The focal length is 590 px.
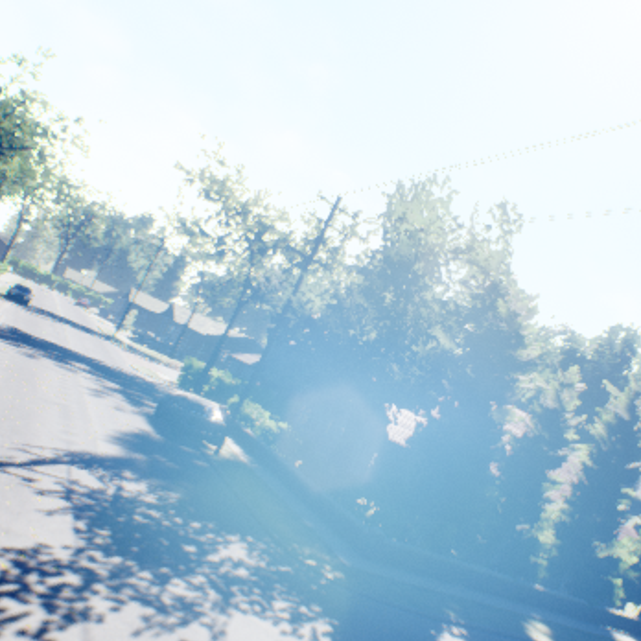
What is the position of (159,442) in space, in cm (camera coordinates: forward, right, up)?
(2311, -582, -471)

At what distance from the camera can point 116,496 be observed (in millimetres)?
14829

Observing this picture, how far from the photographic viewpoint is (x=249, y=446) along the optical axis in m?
29.8

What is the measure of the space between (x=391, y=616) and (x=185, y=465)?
32.2 feet

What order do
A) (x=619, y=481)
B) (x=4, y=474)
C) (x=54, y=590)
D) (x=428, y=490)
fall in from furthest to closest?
(x=619, y=481), (x=428, y=490), (x=4, y=474), (x=54, y=590)

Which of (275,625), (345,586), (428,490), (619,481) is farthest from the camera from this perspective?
(619,481)

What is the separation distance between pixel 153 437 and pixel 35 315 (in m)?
34.9

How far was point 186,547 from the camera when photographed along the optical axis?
43.3 ft

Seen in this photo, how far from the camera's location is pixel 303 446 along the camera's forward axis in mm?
26052

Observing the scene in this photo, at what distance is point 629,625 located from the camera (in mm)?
23700

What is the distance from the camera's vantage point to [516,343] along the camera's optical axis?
20.8 metres

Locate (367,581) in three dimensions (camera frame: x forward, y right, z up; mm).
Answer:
(15769, 1363, -7147)

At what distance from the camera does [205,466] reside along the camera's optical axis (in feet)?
73.2

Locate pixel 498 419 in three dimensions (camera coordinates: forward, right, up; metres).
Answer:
(21.63, 6.87, -3.86)

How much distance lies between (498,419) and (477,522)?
158 inches

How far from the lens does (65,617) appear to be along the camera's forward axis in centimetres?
867

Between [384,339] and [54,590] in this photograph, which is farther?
[384,339]

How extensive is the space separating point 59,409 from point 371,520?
11.4m

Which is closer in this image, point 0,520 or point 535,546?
point 0,520

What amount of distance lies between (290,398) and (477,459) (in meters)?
31.8

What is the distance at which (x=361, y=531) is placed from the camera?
62.1 ft

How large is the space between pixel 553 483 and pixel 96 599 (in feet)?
58.1

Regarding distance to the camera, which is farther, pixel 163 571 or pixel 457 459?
pixel 457 459
